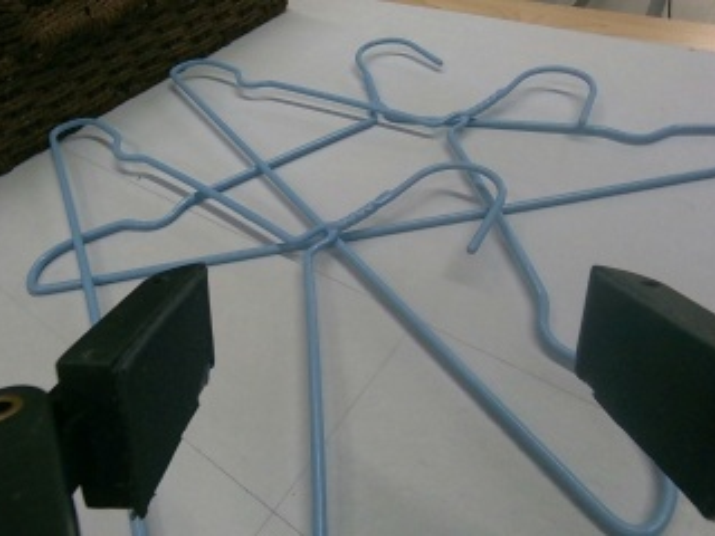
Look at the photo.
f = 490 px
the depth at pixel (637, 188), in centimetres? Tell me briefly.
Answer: Somewhere near 24.9 cm.
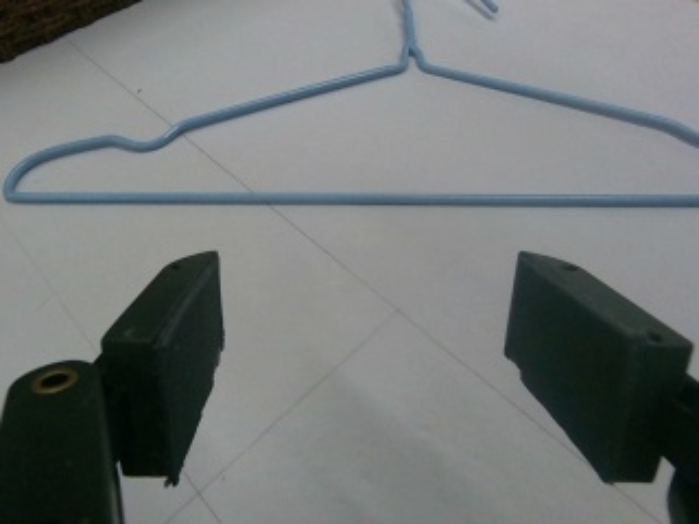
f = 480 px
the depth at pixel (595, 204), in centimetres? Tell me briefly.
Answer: Somewhere near 21.2 cm.
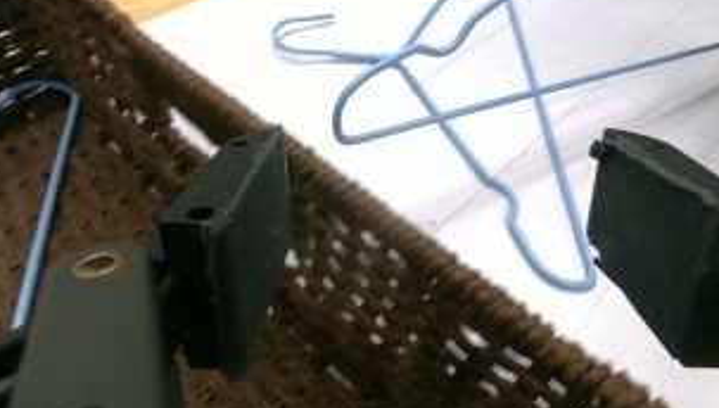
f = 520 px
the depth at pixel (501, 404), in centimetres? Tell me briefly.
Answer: Somewhere near 14.8 cm.
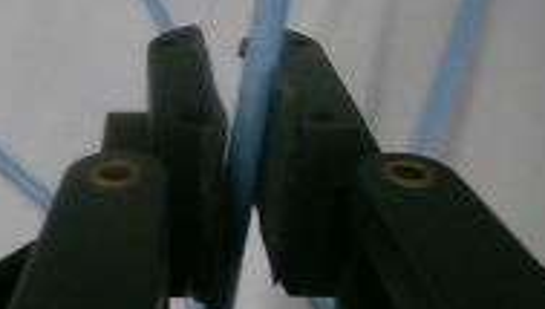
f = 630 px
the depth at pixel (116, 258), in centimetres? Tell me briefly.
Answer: Somewhere near 6.6 cm.
